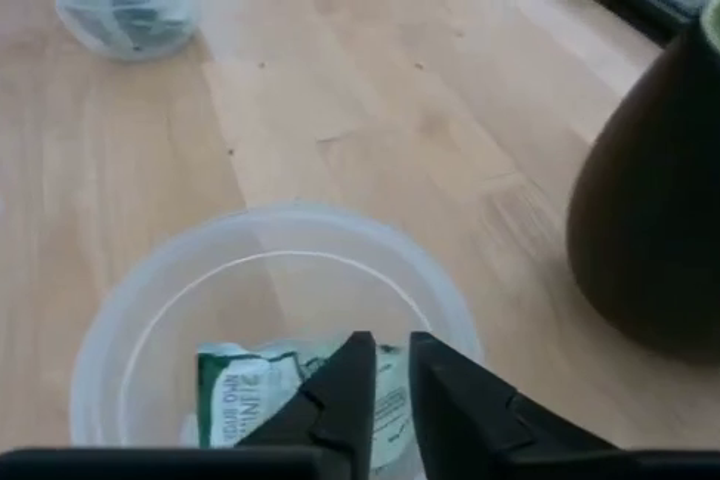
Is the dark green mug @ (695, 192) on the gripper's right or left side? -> Right.
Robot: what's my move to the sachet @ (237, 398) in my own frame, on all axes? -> 4.5 centimetres left, 3.9 centimetres down, 3.5 centimetres forward.
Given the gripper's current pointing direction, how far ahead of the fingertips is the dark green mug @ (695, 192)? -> 3.5 centimetres.
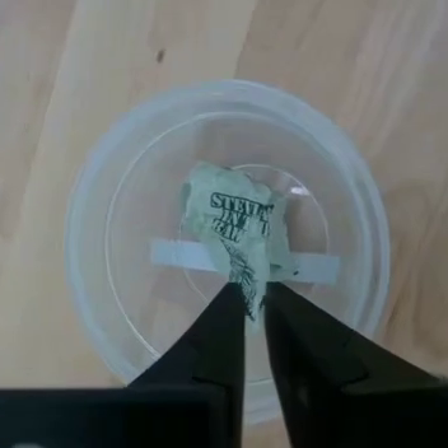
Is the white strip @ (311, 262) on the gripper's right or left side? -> Right.
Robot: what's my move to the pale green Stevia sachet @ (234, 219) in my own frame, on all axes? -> 0.1 centimetres left, 0.1 centimetres up, 5.6 centimetres forward.
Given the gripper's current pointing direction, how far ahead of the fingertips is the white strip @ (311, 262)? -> 5.6 centimetres.
